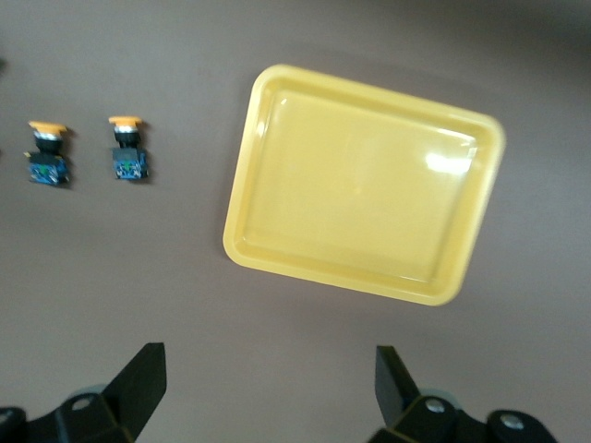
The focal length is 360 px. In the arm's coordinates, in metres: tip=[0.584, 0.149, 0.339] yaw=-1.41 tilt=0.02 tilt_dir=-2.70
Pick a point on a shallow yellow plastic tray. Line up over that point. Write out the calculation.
Shallow yellow plastic tray: pixel (365, 185)
Spot straight below the gripper: (286, 231)
Gap right in the image ≈ 0.110 m
Gap up in the image ≈ 0.064 m
Image right, in the arm's axes = (cos(yaw), sin(yaw)) = (cos(-1.41), sin(-1.41)) = (0.160, -0.987)
Image up, in the arm's axes = (-sin(yaw), cos(yaw)) = (0.987, 0.160)
Move = gap right × image right + gap up × image up = 0.110 × (0.160, -0.987) + 0.064 × (0.987, 0.160) = (0.081, -0.098) m
Goal = tip + move = (0.584, 0.149) + (0.081, -0.098) = (0.665, 0.051) m
Distance to move = √(0.081² + (-0.098)²) = 0.127 m
Lined up before the move (within 0.02 m)? 0.127 ≥ 0.02, so no
